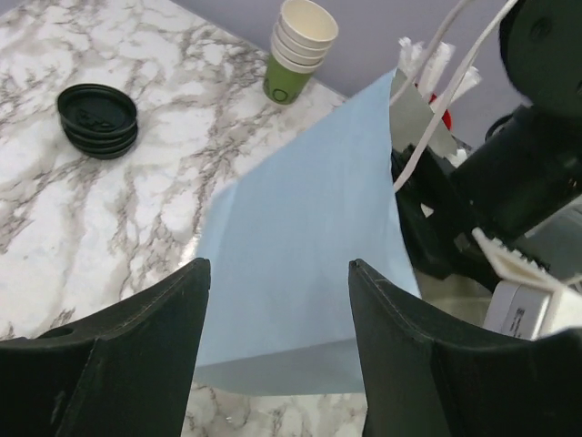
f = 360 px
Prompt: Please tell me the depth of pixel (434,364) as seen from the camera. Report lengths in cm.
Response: 6.1 cm

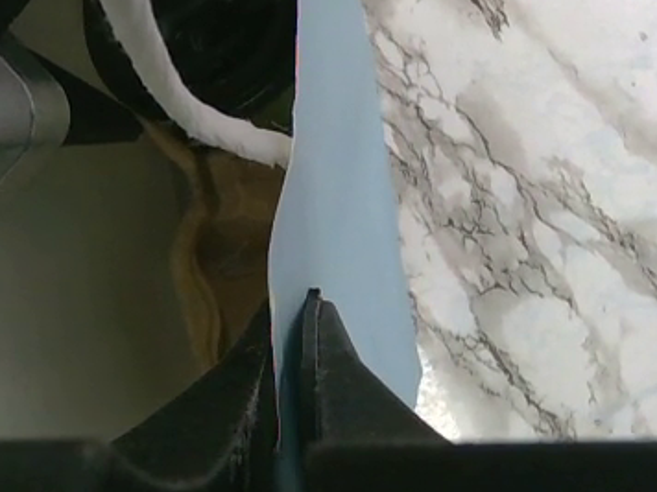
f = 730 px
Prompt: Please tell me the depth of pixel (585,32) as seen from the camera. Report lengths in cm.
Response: 39.8 cm

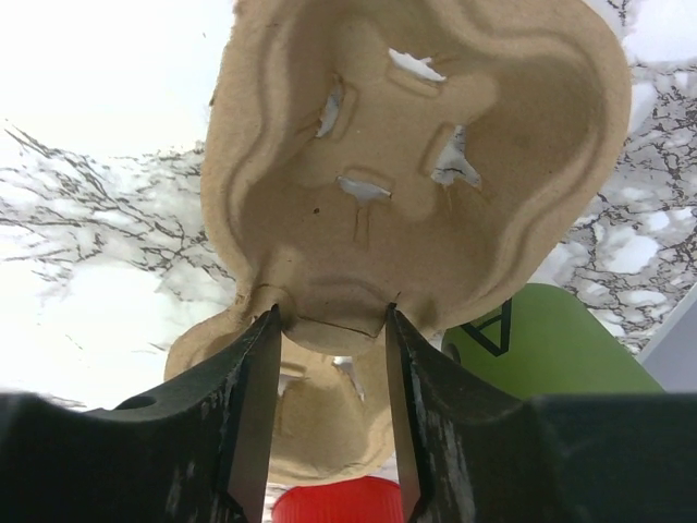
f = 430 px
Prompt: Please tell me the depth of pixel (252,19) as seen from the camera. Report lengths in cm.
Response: 9.0 cm

